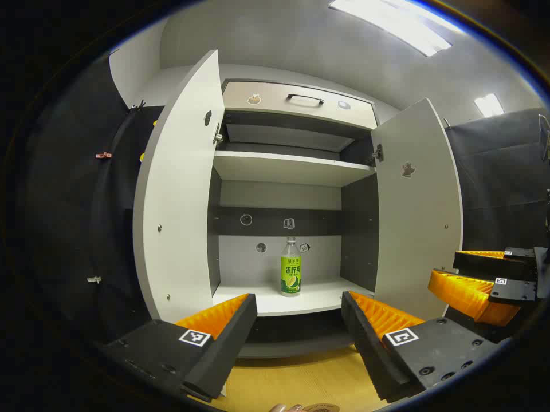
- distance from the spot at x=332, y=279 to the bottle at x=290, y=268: 0.287 m.
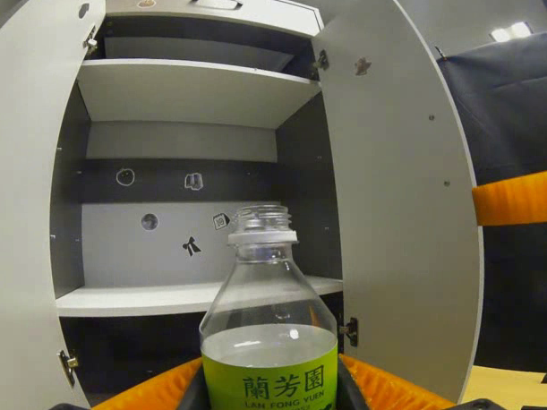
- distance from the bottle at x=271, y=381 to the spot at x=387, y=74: 0.452 m.
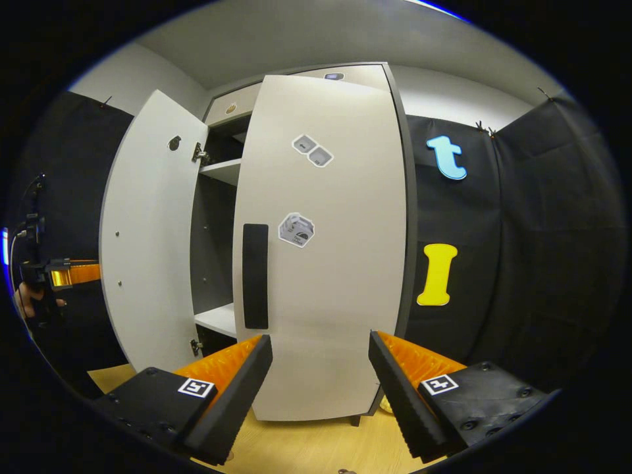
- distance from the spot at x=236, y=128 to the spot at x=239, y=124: 0.022 m.
